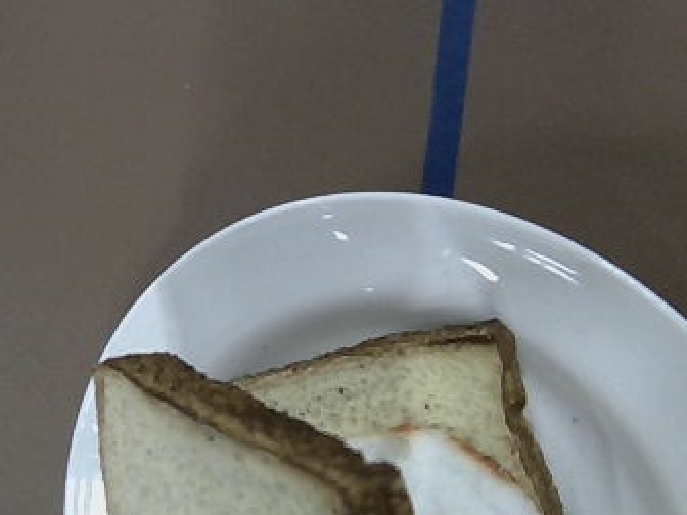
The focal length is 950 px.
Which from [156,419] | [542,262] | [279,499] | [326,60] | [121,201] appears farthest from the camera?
[121,201]

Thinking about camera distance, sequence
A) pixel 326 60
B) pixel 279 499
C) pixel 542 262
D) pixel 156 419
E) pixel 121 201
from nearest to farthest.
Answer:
pixel 279 499, pixel 156 419, pixel 542 262, pixel 326 60, pixel 121 201

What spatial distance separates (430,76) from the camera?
28.8 cm

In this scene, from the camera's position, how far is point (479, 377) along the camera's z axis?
10.15 inches

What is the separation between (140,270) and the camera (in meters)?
0.336

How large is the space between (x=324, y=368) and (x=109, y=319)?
0.105 m

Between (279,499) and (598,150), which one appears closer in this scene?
(279,499)

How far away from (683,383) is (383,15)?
0.137 metres

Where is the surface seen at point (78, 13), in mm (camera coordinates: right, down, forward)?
(-97, -90, 339)

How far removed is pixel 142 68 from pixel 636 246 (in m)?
0.175

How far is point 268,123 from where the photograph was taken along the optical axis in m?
0.311

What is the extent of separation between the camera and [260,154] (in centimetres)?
31.3

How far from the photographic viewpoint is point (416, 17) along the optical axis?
0.288 meters

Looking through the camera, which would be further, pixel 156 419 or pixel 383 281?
pixel 383 281

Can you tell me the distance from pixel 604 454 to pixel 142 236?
17.0cm

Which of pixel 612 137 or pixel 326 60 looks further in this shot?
pixel 326 60

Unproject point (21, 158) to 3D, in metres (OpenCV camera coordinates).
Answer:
(-0.124, -0.038, 0.356)

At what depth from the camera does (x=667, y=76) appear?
0.261 meters

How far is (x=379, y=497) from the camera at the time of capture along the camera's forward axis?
138 mm

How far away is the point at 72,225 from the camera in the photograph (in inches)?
13.68

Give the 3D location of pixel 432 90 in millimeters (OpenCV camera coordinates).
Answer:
(26, -50, 288)

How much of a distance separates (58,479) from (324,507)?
0.822ft

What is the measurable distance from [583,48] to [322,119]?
3.20 inches
